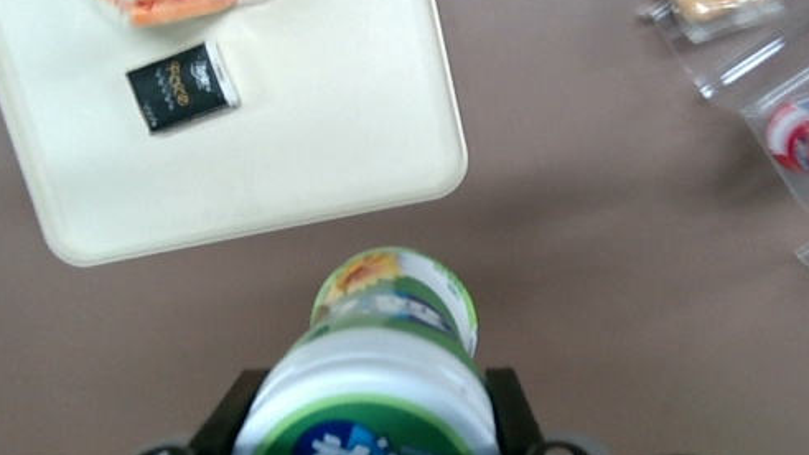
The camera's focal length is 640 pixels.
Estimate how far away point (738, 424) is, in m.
0.55
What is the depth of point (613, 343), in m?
0.55
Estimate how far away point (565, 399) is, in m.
0.56
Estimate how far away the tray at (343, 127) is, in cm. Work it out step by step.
Real size ≈ 38.8 cm
Edge pixels: (2, 113), (437, 19)
Size in pixels = √((437 - 2)² + (113 - 19)²) = 445 px
Depth = focal length · real size / size in pixels = 640 · 38.8 / 445 = 55.8 cm
